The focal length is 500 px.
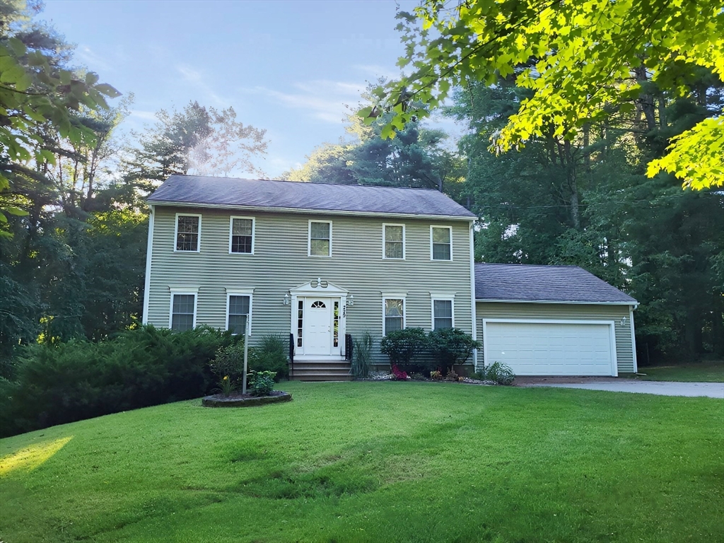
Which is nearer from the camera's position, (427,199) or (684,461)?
(684,461)

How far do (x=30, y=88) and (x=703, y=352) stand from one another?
29.7m

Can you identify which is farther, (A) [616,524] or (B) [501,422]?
(B) [501,422]

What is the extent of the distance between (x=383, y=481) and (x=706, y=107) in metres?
23.9

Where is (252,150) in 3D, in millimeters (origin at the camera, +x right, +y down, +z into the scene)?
(-8380, -9188, 37750)

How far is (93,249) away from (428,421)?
22.8 meters

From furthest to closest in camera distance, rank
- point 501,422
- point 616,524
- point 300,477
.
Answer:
point 501,422, point 300,477, point 616,524

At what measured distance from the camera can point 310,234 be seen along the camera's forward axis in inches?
658

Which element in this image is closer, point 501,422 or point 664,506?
point 664,506

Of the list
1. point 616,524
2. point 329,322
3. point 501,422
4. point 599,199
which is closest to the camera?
point 616,524

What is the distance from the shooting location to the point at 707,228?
22734 mm

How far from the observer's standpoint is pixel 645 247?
22812 millimetres

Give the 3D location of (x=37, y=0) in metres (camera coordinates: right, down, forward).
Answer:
(-12.48, -10.42, 19.03)

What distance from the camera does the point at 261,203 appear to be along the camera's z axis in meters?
16.5

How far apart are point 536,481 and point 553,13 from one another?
4.72m

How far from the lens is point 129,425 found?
797cm

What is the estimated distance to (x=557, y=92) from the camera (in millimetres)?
5863

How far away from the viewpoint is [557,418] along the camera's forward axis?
8109 millimetres

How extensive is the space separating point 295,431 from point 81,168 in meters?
27.7

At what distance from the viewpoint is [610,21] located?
479 centimetres

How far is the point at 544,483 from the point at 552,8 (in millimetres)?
4679

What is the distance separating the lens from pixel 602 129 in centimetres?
2823

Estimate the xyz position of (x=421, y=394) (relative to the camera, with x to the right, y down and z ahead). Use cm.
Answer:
(132, 270, 1091)
